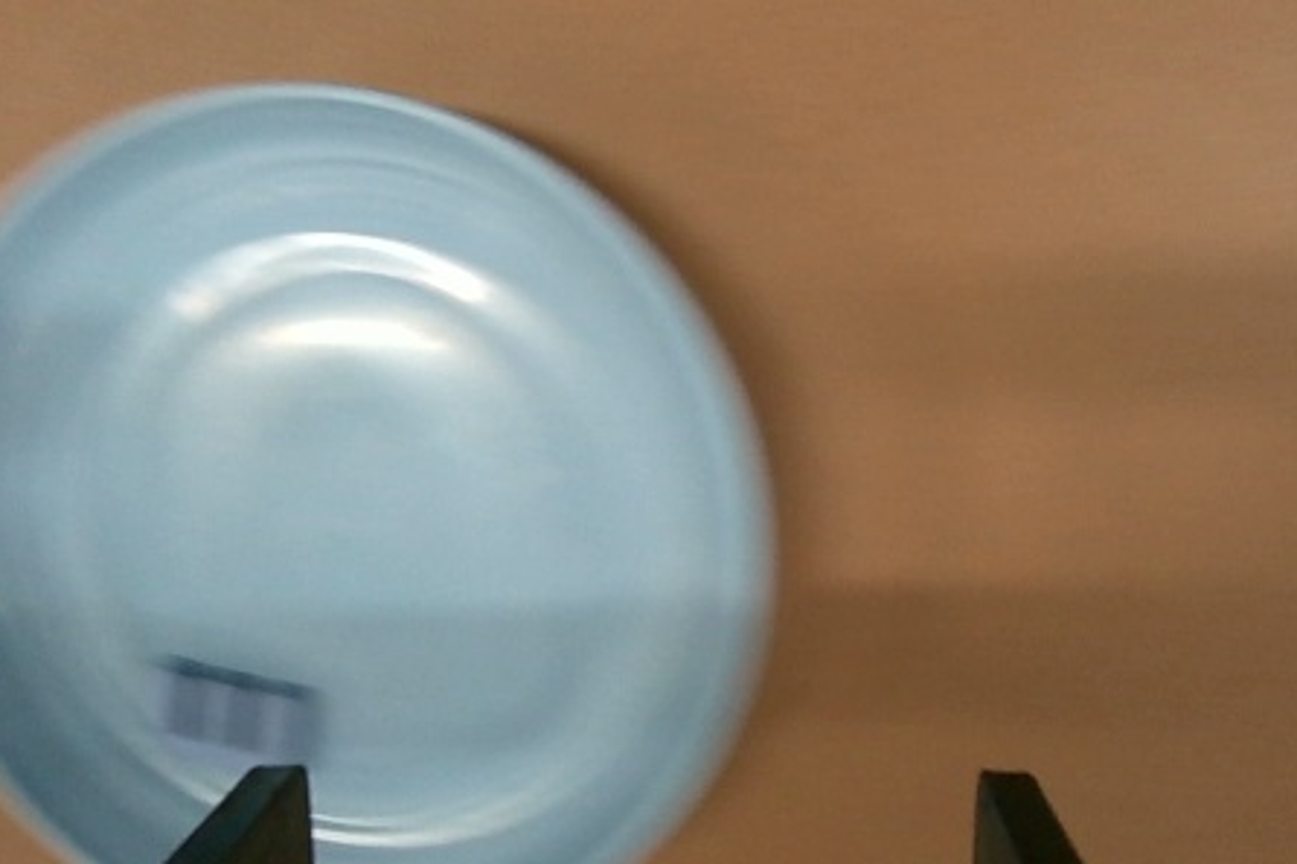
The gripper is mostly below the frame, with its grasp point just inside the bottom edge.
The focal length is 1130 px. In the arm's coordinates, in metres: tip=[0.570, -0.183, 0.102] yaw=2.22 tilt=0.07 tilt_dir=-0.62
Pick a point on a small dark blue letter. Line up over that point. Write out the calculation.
Small dark blue letter: at (242, 705)
Where the gripper would land: (693, 641)
Offset right in the image ≈ -0.111 m
Offset up in the image ≈ -0.019 m
Image right, in the arm's axes = (cos(yaw), sin(yaw)) = (cos(2.22), sin(2.22)) = (-0.605, 0.797)
Image up, in the arm's axes = (-sin(yaw), cos(yaw)) = (-0.797, -0.605)
Move = offset right × image right + offset up × image up = -0.111 × (-0.605, 0.797) + (-0.019) × (-0.797, -0.605) = (0.082, -0.077) m
Target = tip + move = (0.570, -0.183) + (0.082, -0.077) = (0.652, -0.260) m
Distance to move = √(0.082² + (-0.077)²) = 0.112 m
Lined up already (within 0.02 m)? 0.112 ≥ 0.02, so no
